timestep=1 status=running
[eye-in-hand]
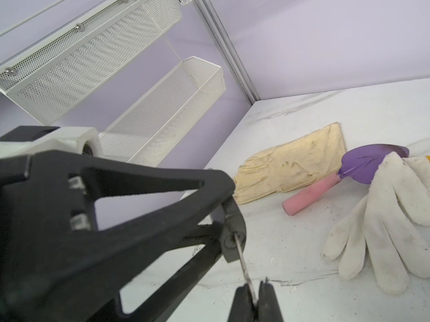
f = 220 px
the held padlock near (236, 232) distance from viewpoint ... 10.7 cm
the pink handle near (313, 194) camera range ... 33.6 cm
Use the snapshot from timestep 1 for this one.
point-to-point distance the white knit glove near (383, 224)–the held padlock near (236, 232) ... 25.1 cm
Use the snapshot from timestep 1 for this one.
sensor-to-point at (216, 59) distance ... 71.0 cm
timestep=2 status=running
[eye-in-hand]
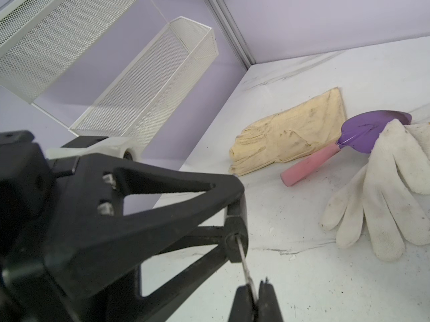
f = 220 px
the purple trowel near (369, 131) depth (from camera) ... 29.9 cm
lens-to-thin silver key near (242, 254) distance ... 11.5 cm
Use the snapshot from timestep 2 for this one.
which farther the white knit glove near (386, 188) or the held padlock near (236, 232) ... the white knit glove
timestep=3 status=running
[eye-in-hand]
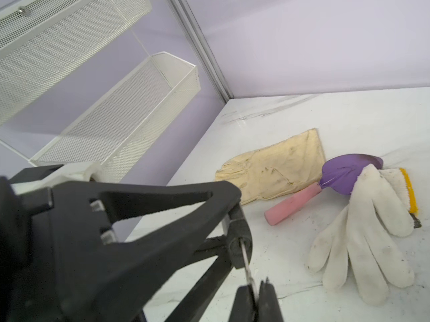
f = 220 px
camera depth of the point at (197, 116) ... 72.2 cm
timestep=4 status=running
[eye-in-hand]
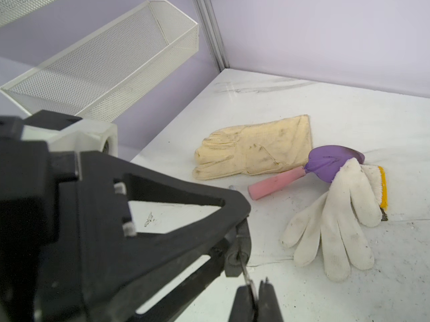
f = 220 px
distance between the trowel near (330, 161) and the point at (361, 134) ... 10.3 cm
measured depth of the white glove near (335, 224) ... 29.7 cm
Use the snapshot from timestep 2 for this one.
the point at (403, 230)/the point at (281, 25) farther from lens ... the point at (281, 25)
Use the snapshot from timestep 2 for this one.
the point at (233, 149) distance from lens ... 50.1 cm
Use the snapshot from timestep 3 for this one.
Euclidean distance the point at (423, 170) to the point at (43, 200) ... 41.7 cm
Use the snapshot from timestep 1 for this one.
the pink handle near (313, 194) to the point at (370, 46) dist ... 34.1 cm
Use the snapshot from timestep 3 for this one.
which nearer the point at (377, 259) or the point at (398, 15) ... the point at (377, 259)
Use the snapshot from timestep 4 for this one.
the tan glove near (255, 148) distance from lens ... 45.4 cm
